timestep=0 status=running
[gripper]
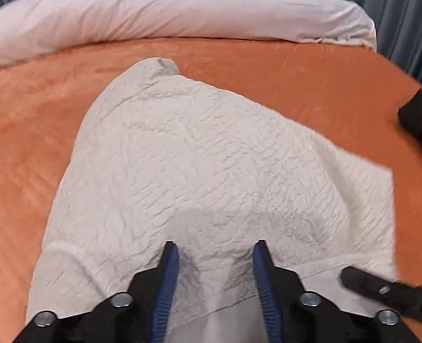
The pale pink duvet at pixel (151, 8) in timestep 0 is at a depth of 67 cm.
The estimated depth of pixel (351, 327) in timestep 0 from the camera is 6 cm.
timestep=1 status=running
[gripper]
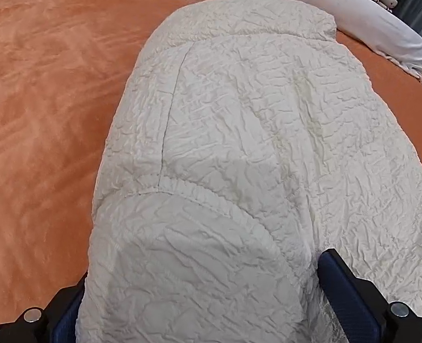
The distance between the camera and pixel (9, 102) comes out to 22 cm.
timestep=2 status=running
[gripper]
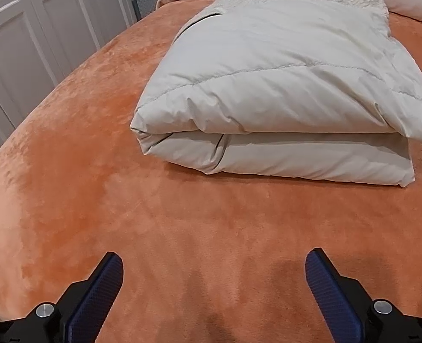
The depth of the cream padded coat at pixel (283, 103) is 17 cm.
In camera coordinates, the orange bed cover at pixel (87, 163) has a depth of 29 cm.
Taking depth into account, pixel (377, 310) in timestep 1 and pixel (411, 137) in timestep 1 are 65 cm apart.
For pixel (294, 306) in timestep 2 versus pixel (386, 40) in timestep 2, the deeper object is pixel (386, 40) in timestep 2.
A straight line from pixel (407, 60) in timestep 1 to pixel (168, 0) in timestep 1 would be 107 cm long.
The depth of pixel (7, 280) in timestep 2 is 19 cm.
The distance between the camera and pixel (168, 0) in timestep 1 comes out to 45 cm.
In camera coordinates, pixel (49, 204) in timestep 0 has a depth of 29 cm.
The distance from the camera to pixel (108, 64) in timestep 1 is 30 cm.
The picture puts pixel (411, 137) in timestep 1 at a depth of 51 cm.
